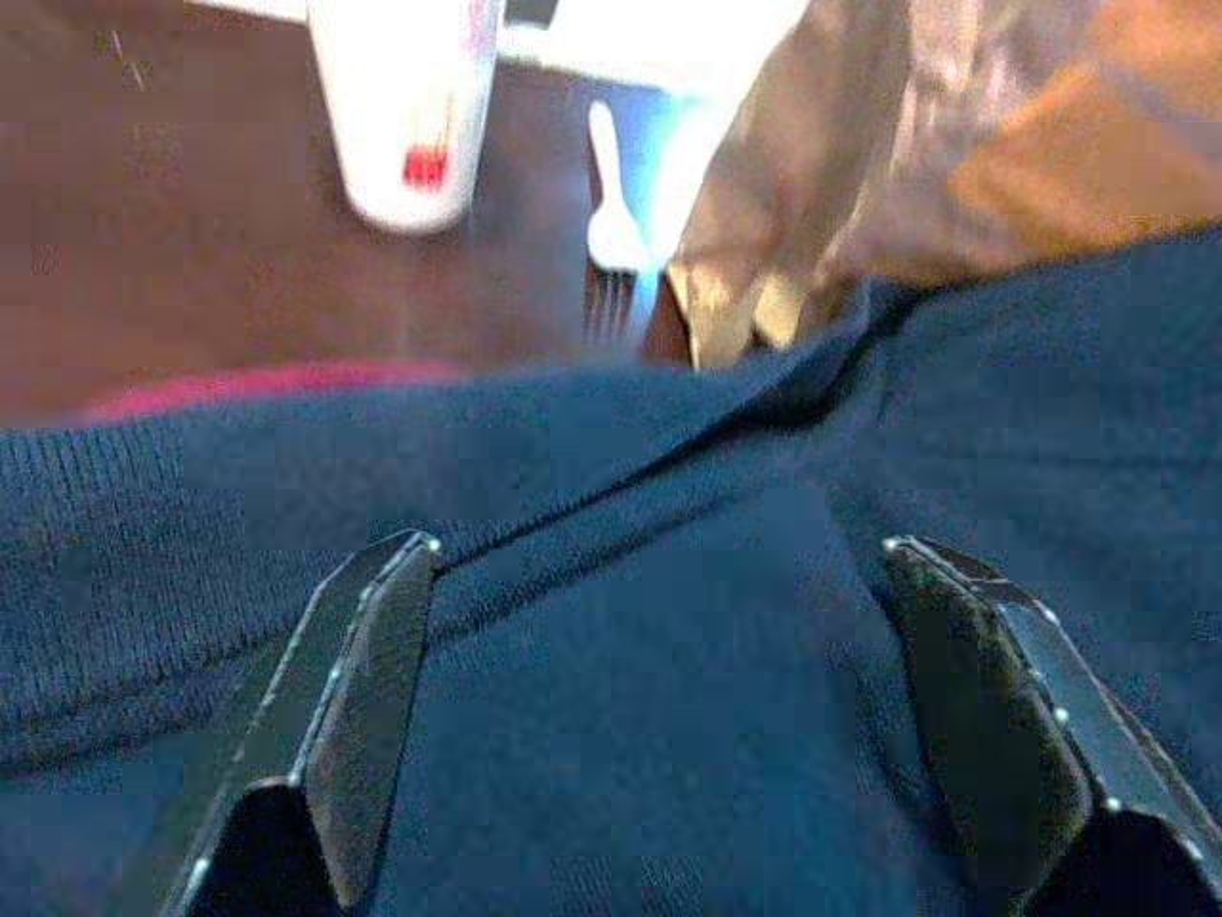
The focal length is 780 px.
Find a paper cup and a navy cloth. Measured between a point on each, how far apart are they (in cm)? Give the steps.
Paper cup: at (405, 65), depth ≈ 25.1 cm
Navy cloth: at (663, 715), depth ≈ 10.1 cm
Offset in the image plane ≈ 17.8 cm
Depth offset = 25.1 - 10.1 = 15.0 cm
Distance = √(offset in the image plane² + depth offset²) = √(17.8² + 15.0²) = 23.3 cm
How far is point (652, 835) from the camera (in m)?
0.09
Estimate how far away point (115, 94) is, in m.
0.35
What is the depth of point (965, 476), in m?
0.14
